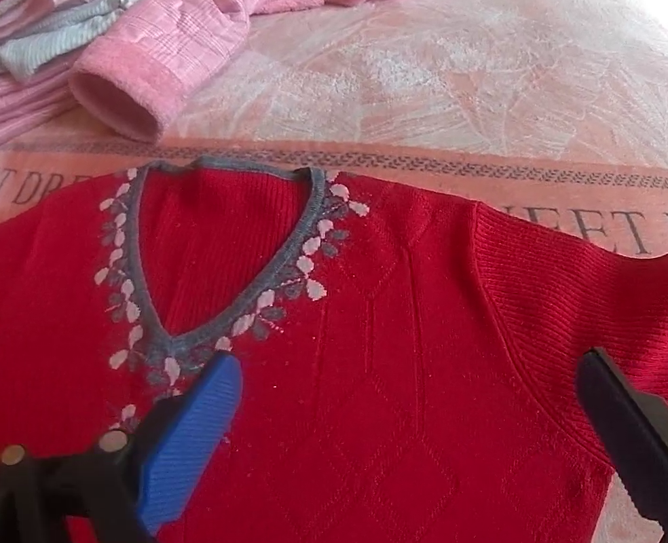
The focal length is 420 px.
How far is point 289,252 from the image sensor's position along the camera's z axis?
0.827ft

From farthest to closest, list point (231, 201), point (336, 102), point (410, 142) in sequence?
1. point (336, 102)
2. point (410, 142)
3. point (231, 201)

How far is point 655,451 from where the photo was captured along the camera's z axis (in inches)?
2.38

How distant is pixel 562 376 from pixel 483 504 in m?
0.08

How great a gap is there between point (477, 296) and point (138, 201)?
0.820 ft

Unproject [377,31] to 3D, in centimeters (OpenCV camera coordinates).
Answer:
(4.0, -27.0, 41.4)

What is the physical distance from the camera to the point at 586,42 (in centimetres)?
39.1

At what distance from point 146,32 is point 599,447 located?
1.499ft

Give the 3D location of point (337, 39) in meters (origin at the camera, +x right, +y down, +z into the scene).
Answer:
(-0.004, -0.252, 0.407)

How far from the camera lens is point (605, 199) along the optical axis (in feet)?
0.85

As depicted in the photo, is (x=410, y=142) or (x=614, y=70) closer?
(x=410, y=142)

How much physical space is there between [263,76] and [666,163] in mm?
393

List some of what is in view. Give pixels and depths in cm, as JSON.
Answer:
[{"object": "red knit sweater", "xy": [382, 326], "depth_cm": 22.1}, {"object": "pink bedspread", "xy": [511, 54], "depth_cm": 37.6}]

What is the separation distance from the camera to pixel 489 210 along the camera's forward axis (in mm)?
254

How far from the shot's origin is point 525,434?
0.18 m

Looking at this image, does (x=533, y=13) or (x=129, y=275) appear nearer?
(x=129, y=275)

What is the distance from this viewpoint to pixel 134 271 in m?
0.26

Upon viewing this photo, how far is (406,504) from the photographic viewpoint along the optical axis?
0.17 metres
